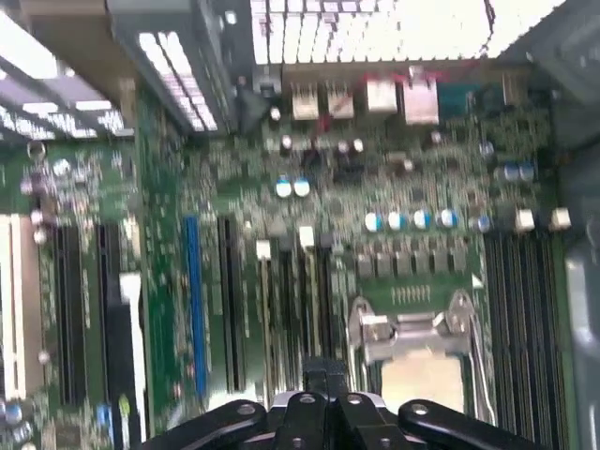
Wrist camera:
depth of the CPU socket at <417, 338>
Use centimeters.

19.5 cm

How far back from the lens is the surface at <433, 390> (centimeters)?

19.3 cm

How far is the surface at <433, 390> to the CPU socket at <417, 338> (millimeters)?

28 mm

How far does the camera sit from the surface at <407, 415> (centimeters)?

9.9 cm

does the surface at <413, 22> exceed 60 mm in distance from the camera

yes

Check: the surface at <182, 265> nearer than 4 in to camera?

no

